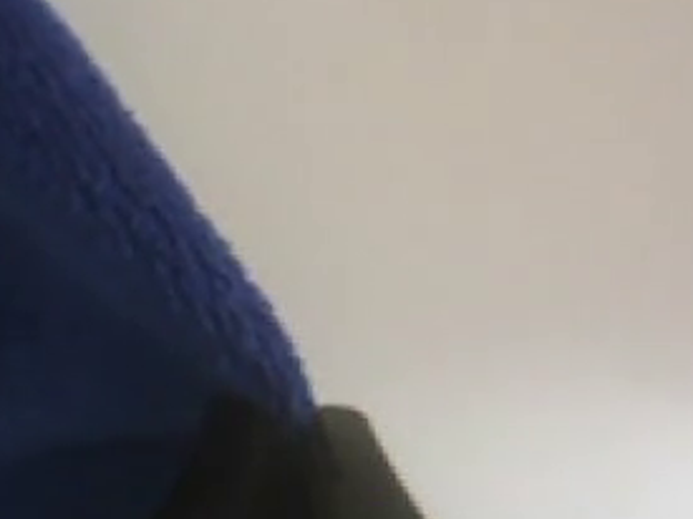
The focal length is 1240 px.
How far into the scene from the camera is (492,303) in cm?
27.2

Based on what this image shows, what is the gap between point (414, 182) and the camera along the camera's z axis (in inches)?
10.36

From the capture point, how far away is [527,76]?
287mm

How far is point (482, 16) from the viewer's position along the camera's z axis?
28.1 centimetres

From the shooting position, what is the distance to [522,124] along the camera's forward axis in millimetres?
284

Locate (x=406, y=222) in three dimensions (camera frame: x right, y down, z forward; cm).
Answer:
(1.3, -0.8, 26.1)

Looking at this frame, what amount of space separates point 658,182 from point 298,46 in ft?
0.349

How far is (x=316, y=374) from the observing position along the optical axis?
24.3 cm

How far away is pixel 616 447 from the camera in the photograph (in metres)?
0.287

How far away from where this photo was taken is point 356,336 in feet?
0.820

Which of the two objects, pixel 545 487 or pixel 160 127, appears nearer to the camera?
pixel 160 127

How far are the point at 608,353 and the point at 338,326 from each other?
75mm

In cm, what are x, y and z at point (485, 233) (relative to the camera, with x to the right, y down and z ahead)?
(3.0, -0.6, 27.3)

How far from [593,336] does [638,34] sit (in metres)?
0.079

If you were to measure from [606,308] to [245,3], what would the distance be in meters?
0.112

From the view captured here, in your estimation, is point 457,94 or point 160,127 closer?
point 160,127

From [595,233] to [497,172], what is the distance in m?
0.032

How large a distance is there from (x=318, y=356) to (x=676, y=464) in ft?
0.334

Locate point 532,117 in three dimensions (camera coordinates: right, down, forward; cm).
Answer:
(4.3, -3.3, 28.6)

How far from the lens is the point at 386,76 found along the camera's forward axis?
0.263 m
